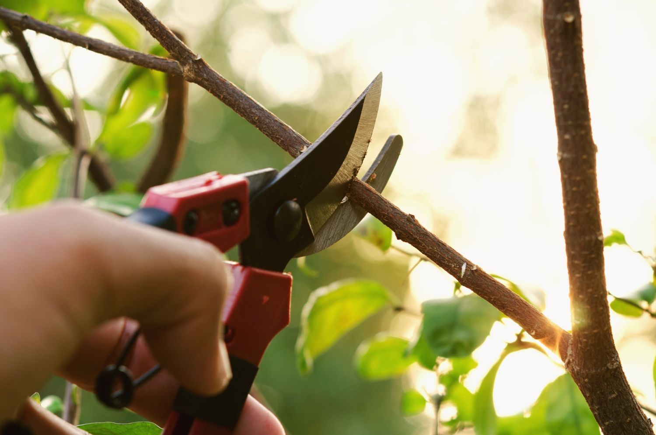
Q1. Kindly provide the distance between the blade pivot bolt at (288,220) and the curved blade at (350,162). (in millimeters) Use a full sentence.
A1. The vector from the blade pivot bolt at (288,220) to the curved blade at (350,162) has a length of 35 mm.

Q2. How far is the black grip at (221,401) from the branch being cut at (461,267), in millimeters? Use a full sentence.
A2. The straight-line distance between the black grip at (221,401) and the branch being cut at (461,267) is 96 mm.

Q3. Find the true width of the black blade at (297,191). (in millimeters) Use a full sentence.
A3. The physical width of the black blade at (297,191) comes out to 24 mm.

